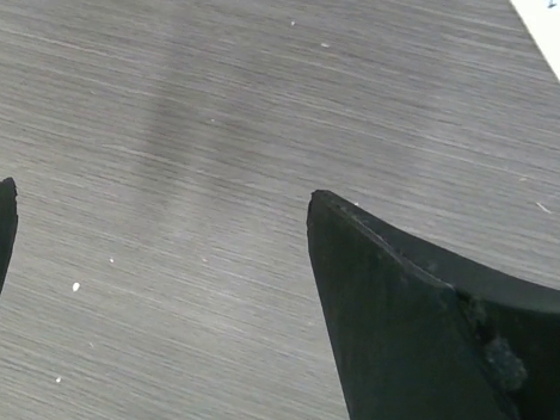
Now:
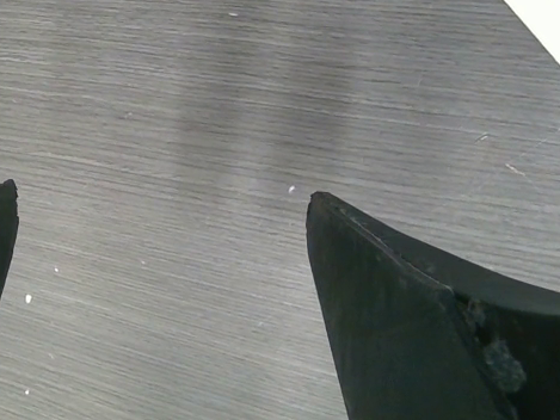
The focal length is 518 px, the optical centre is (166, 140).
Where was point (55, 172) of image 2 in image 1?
[126, 166]
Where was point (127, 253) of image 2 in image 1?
[189, 250]
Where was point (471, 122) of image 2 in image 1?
[514, 165]
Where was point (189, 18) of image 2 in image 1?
[283, 42]
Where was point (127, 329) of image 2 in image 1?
[177, 322]
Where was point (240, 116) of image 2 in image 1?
[318, 136]
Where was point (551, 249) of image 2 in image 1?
out of view
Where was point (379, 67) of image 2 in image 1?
[445, 110]
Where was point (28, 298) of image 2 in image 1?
[76, 286]
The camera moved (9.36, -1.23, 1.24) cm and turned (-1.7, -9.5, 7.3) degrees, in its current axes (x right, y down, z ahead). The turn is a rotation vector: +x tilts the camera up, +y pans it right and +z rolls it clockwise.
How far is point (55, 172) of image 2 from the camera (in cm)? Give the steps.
In image 1: (126, 166)
Lens distortion: small
Without the rotation = (126, 166) rotated by (1.7, 9.5, -7.3) degrees = (215, 150)
Shift in x = 215 - 55 = 160 px
Pixels from centre = 215 - 166 = 49 px
Depth = (focal length * move right - pixels from centre * move ahead) / shift = (518 * 9.36 - 49 * 1.24) / 160 = (4848.48 - 60.76) / 160 = 4787.72 / 160 = 29.9 cm
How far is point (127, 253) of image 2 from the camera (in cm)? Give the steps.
In image 1: (189, 250)
Lens distortion: small
Without the rotation = (189, 250) rotated by (1.7, 9.5, -7.3) degrees = (289, 227)
Shift in x = 289 - 127 = 162 px
Pixels from centre = 289 - 166 = 123 px
Depth = (focal length * move right - pixels from centre * move ahead) / shift = (518 * 9.36 - 123 * 1.24) / 162 = (4848.48 - 152.52) / 162 = 4695.96 / 162 = 29.0 cm
